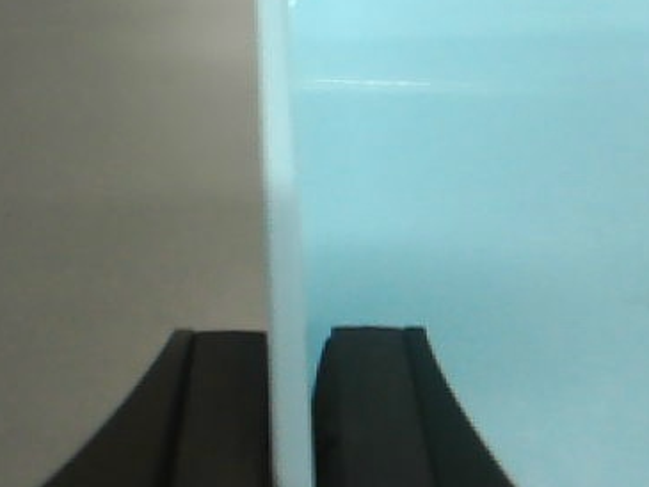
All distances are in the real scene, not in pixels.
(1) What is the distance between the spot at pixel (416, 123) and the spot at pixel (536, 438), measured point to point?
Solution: 8.6 centimetres
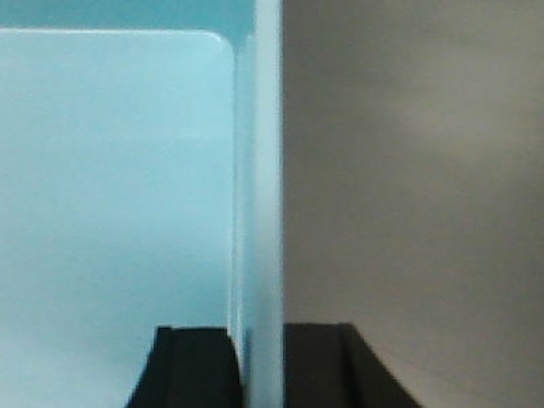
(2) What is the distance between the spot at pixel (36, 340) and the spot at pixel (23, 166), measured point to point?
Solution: 5.5 centimetres
